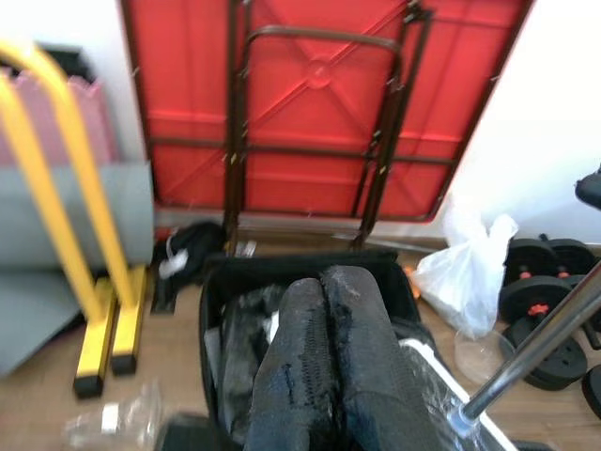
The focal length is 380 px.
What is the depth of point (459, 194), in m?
1.248
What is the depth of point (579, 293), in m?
0.320
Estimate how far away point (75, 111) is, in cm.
67.9
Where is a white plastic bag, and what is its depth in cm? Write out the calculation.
Position in the image: (457, 279)
Endpoints: (448, 321), (474, 209)
Apparent size = sqrt((474 - 448)^2 + (321 - 209)^2) = 115 px
Real size ≈ 34.7 cm
Distance = focal length * real size / apparent size = 380 * 34.7 / 115 = 114.7 cm
